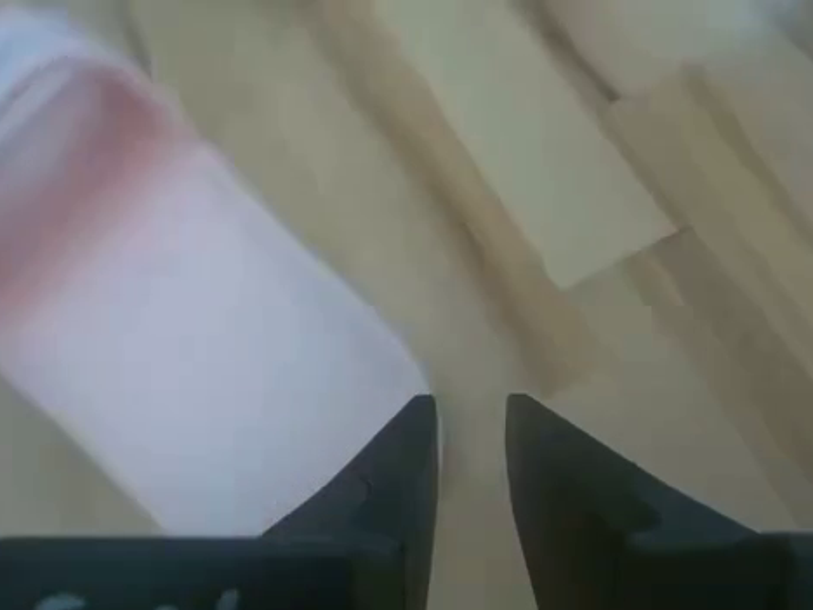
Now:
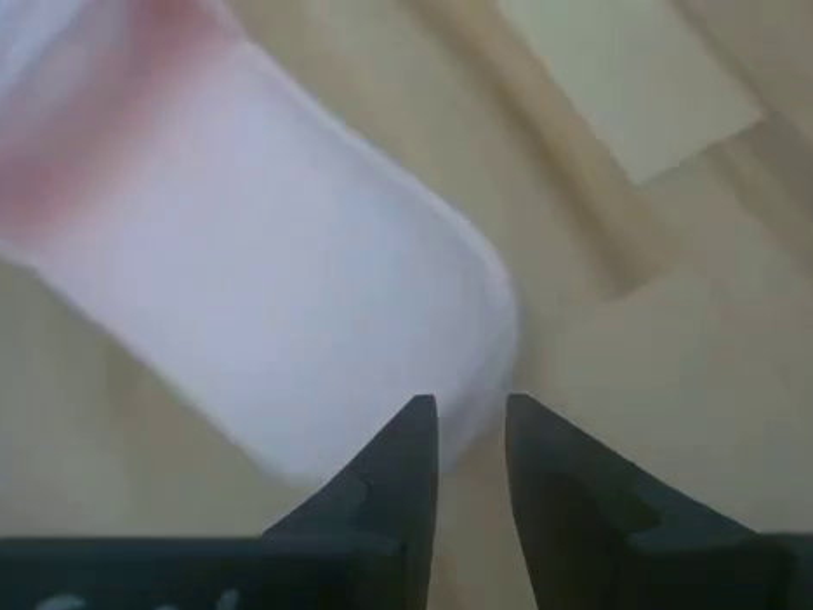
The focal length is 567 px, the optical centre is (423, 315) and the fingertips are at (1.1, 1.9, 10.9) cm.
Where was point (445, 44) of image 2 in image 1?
[396, 151]
